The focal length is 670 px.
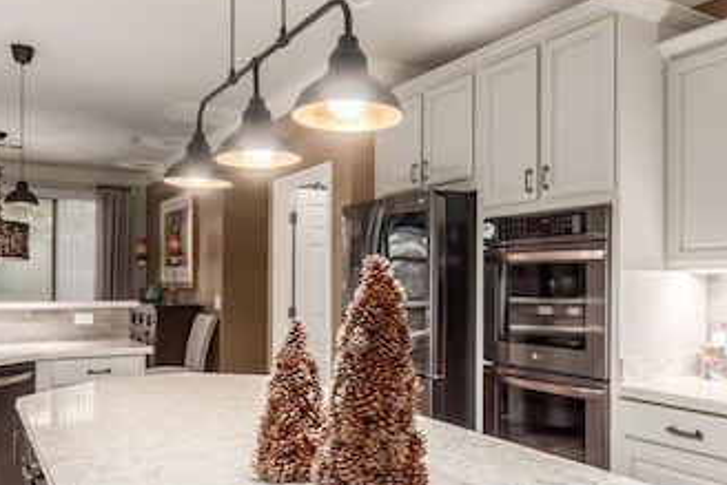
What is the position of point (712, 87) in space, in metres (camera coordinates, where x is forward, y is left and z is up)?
(2.59, -1.36, 0.60)

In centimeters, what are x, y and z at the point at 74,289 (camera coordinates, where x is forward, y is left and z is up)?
(814, 349, -57)

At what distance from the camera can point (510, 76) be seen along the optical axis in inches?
122

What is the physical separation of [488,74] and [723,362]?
165 cm

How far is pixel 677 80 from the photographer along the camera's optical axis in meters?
2.72

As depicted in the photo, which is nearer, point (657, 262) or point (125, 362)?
point (657, 262)

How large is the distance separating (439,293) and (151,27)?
2.11 m

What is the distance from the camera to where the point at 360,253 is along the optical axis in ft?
12.2

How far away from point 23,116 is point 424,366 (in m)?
4.30

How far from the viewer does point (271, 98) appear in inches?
202

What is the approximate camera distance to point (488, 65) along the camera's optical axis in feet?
10.6

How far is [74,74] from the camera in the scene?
4.52m

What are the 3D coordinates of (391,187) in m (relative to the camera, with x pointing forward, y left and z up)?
(3.90, -0.16, 0.32)

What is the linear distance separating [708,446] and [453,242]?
140 centimetres

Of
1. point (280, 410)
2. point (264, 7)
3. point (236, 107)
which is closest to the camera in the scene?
point (280, 410)

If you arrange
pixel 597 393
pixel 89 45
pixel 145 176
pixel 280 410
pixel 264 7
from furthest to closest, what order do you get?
pixel 145 176, pixel 89 45, pixel 264 7, pixel 597 393, pixel 280 410

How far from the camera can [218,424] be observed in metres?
1.79

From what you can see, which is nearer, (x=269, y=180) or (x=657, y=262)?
(x=657, y=262)

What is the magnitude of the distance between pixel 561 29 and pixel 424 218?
104cm

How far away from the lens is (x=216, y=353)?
5.65 meters

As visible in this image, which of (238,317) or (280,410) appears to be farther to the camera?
(238,317)

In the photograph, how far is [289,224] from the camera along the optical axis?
520 centimetres

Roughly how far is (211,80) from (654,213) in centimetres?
312
